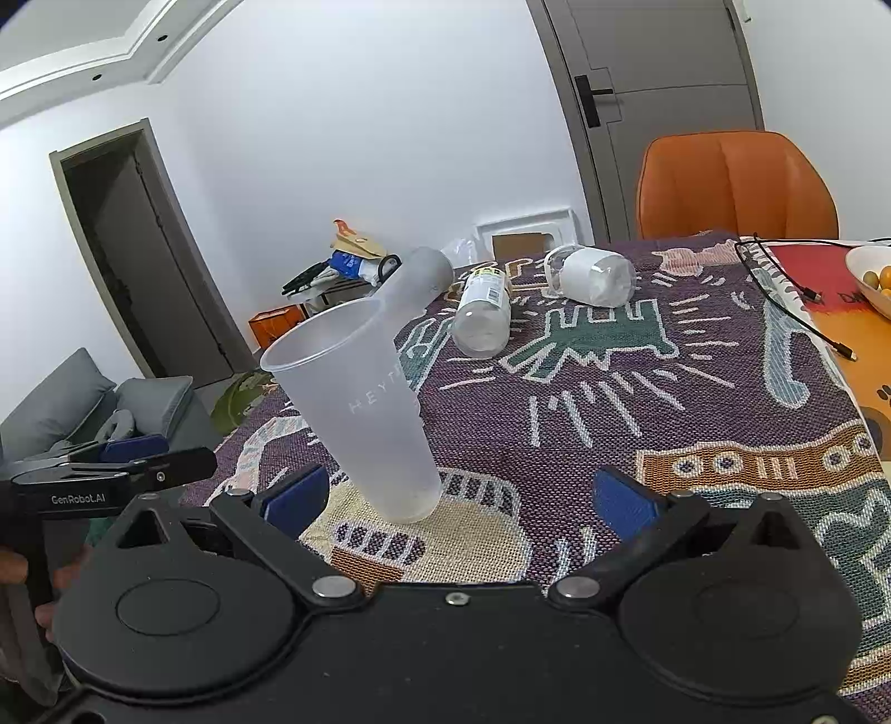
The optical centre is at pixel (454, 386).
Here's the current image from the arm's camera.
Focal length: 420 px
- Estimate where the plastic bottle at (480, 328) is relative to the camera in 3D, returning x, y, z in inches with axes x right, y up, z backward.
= (1.1, 2.0, -16.8)
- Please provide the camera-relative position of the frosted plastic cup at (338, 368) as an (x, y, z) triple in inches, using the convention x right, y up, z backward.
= (-2.4, 0.2, -8.4)
